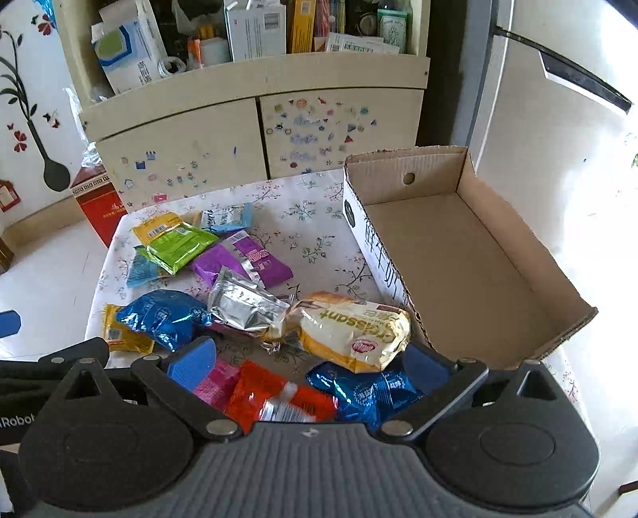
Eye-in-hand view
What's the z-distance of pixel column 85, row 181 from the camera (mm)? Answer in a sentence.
That's 528 millimetres.
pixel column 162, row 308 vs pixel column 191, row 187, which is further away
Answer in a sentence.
Pixel column 191, row 187 is further away.
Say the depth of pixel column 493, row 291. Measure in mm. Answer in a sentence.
It's roughly 300 millimetres from the lens.
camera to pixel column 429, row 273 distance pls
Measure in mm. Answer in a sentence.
Pixel column 429, row 273 sits about 324 millimetres away.
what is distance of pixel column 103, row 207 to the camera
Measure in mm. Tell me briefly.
594 millimetres, roughly.
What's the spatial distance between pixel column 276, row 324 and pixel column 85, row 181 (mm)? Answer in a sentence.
I'd say 628 millimetres.
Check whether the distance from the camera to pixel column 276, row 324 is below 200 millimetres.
no
